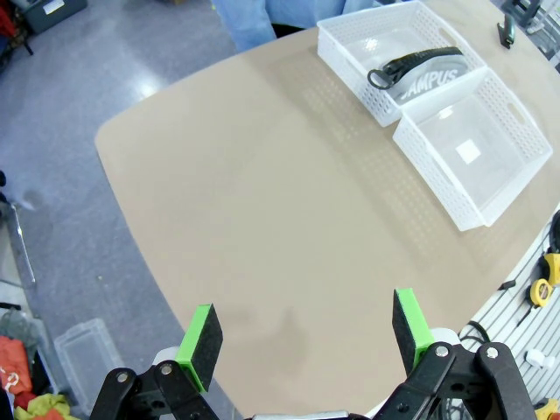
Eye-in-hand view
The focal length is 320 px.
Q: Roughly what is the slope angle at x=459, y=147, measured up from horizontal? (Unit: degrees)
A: 1 degree
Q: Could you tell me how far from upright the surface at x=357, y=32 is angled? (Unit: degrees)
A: 8 degrees
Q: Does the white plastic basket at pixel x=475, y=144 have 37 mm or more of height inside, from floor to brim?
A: yes
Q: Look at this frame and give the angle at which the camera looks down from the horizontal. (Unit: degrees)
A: 72 degrees
